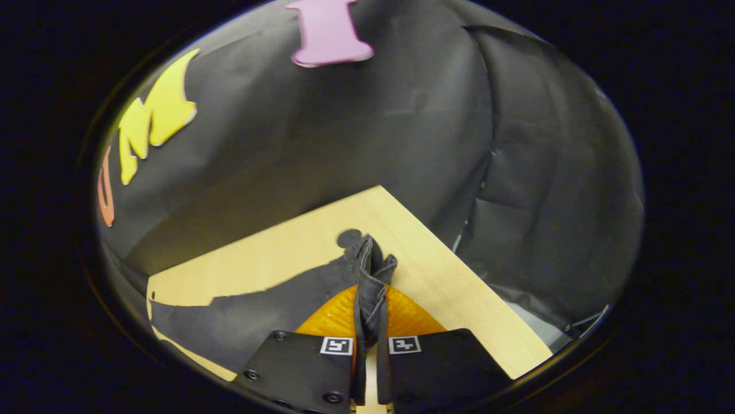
Looking at this photo, what's the depth of the spot at (385,156)? (Unit: millimetres) No need to be exact. Digits only. 440
Looking at this photo, what's the depth of the spot at (435,103)? (Unit: millimetres) No need to be exact. Digits only. 401
Looking at this photo, what's the depth of the spot at (511,292)? (Unit: millimetres) No need to be exact. Digits only. 672
Looking at this photo, what's the depth of the spot at (251,212)? (Unit: millimetres) No need to be exact. Digits only. 367
